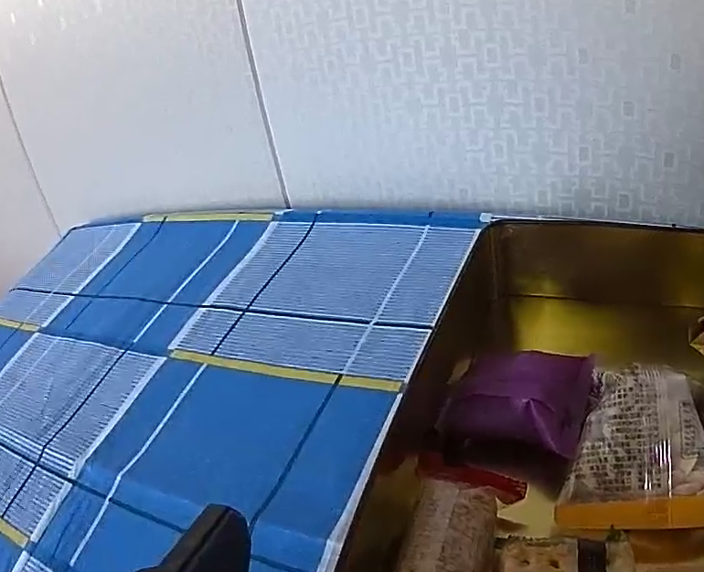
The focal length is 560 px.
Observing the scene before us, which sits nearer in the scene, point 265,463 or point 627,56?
point 265,463

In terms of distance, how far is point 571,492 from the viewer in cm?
18.4

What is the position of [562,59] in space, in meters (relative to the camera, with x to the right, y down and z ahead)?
(0.135, -0.158, 0.342)

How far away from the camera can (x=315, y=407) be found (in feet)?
0.941

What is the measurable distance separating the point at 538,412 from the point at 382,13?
30.5cm

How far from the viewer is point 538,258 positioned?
29.7 centimetres

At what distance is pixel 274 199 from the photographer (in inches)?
20.30

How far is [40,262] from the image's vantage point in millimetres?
557

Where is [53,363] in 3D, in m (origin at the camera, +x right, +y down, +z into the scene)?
(-0.234, 0.051, 0.387)

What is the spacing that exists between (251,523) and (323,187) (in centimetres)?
31.6

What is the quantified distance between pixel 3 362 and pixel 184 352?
202 mm

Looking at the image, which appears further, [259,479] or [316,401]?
[316,401]

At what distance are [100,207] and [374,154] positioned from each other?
14.35 inches

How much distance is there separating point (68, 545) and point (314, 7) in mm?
385

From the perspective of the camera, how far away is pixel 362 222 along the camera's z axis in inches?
17.00

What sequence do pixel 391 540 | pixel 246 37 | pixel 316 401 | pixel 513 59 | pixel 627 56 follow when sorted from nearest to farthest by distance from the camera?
pixel 391 540, pixel 316 401, pixel 627 56, pixel 513 59, pixel 246 37

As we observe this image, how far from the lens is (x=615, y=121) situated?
1.151 ft

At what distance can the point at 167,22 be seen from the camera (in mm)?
444

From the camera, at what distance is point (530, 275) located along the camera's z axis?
1.000 ft

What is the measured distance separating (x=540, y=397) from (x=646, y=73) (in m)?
0.251

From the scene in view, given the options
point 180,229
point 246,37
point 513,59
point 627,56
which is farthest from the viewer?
point 180,229

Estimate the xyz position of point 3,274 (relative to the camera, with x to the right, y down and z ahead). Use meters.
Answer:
(-0.611, -0.035, 0.836)

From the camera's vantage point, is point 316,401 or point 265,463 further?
point 316,401
